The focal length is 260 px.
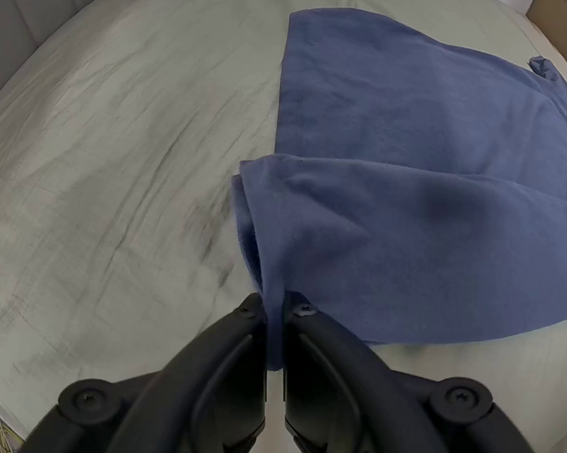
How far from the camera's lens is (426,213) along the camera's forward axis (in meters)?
0.160

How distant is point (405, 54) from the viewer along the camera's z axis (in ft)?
0.736

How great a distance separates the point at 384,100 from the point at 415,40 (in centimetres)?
14.2

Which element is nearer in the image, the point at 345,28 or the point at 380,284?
the point at 380,284

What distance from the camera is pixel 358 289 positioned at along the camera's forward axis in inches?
5.83

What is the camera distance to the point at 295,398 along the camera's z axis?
87 mm

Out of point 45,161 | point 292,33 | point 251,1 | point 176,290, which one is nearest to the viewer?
point 176,290

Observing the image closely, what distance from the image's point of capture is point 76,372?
11.3cm

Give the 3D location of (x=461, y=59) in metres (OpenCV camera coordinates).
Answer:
(0.232, -0.201, 0.232)

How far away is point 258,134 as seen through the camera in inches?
7.08

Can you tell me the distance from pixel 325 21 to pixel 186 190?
9.90 inches

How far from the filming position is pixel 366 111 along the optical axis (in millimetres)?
191

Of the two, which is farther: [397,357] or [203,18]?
[203,18]

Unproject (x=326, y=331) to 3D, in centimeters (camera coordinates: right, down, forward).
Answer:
(1.4, 3.4, 8.0)

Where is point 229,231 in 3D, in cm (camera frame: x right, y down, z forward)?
(-3.2, 0.3, 15.3)

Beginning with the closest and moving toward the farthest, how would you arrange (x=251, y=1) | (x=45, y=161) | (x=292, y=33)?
(x=45, y=161) → (x=292, y=33) → (x=251, y=1)

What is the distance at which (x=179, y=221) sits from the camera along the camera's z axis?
0.154 metres

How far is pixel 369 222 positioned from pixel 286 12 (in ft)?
0.949

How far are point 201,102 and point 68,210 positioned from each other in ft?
0.453

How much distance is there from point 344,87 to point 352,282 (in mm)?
161

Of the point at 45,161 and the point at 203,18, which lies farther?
the point at 203,18

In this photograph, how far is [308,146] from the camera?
0.175 meters

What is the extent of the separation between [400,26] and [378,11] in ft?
0.255
